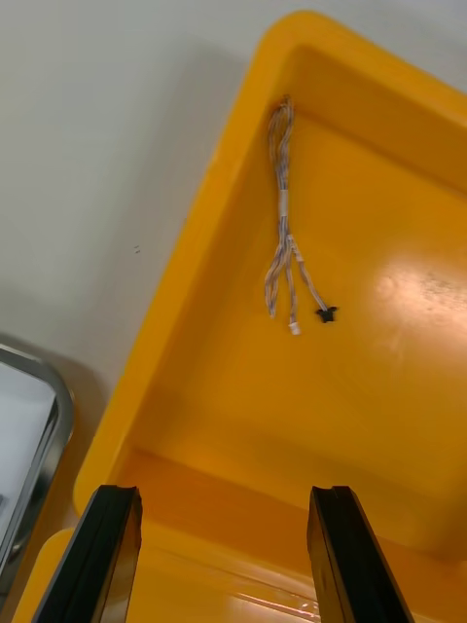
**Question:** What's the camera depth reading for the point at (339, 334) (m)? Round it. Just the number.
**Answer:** 0.28

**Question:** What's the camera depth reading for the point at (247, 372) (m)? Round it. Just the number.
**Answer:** 0.28

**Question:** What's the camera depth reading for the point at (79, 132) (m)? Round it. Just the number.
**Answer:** 0.25

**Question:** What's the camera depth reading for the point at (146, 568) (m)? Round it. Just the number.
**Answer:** 0.30

